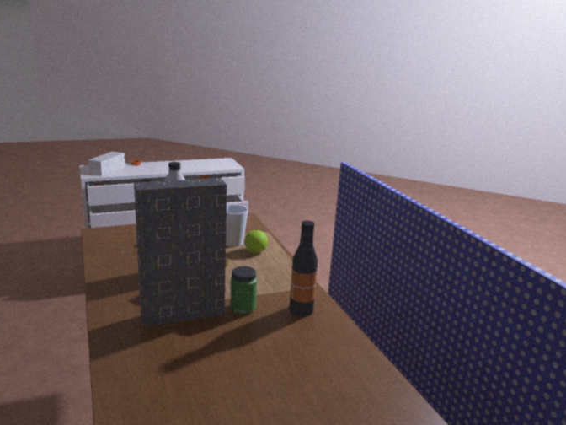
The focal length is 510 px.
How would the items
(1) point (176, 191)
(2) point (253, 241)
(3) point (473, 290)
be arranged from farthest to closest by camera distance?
(2) point (253, 241)
(3) point (473, 290)
(1) point (176, 191)

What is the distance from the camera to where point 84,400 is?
1.802 m

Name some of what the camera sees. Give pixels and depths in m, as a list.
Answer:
- jar (242, 290): 1.181 m
- cup (236, 224): 1.531 m
- box (181, 249): 1.104 m
- bottle (304, 273): 1.175 m

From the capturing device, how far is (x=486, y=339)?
128.8 cm

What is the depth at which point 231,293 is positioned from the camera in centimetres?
120.3

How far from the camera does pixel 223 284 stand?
3.853 feet

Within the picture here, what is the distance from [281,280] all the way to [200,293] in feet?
0.950

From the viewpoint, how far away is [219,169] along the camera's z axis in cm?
263.1

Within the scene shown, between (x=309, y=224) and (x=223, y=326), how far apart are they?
1.001 ft

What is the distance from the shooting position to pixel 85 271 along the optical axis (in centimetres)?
136.5

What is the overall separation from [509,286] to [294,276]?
0.507 metres

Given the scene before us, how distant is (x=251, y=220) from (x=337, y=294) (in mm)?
516

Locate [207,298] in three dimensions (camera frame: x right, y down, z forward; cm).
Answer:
(-17.5, 20.0, 117.2)

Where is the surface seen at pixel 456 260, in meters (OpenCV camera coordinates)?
(0.465, 0.130, 1.365)

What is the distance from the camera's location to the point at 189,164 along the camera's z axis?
2675 millimetres

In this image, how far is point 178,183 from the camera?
107.7cm

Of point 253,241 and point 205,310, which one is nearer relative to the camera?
point 205,310

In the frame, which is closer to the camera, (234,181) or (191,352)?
(191,352)
